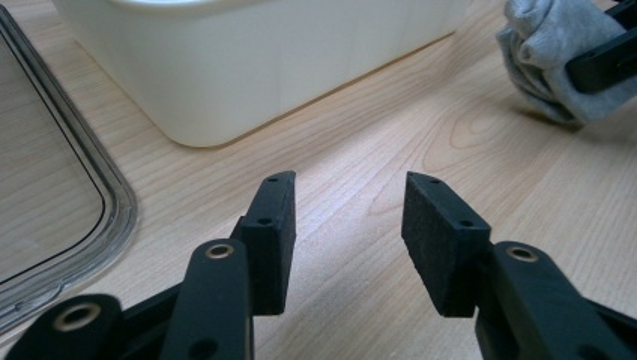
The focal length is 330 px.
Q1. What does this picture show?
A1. A black two-fingered gripper is open over a light wood-grain surface, with a white plastic container, a clear lid-like piece with a dark line near its edge, and a folded grey cloth held by another black gripper or tool around it.

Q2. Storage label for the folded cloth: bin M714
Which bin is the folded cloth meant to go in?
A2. The folded cloth should go in bin M714.

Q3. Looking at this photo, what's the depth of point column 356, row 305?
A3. 12.5 cm.

